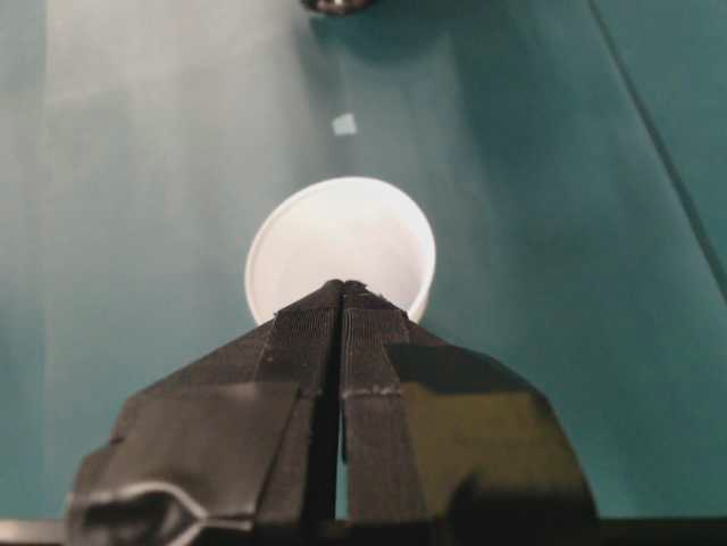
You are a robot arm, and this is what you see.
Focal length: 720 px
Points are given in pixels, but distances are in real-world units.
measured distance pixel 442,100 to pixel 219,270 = 151 mm
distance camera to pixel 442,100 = 389 mm
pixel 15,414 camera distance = 360 mm
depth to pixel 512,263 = 342 mm
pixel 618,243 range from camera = 336 mm
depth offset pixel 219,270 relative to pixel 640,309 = 50 mm
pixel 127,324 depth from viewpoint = 369 mm
